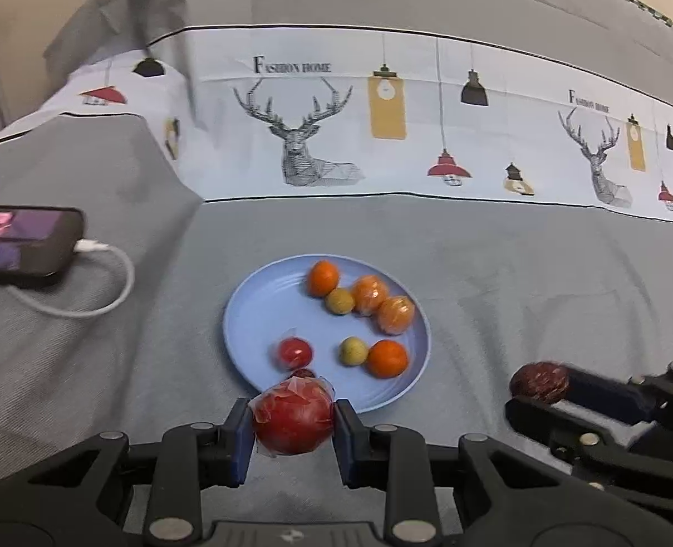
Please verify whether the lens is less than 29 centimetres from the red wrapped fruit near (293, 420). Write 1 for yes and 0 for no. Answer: 1
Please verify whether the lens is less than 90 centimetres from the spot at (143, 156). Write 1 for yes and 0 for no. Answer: 1
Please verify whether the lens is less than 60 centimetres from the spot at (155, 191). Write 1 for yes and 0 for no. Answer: 1
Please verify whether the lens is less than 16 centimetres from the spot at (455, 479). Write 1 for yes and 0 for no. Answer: 1
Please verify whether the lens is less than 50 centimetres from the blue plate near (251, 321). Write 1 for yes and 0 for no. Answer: 1
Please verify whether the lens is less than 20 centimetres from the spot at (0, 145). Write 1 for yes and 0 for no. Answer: 0
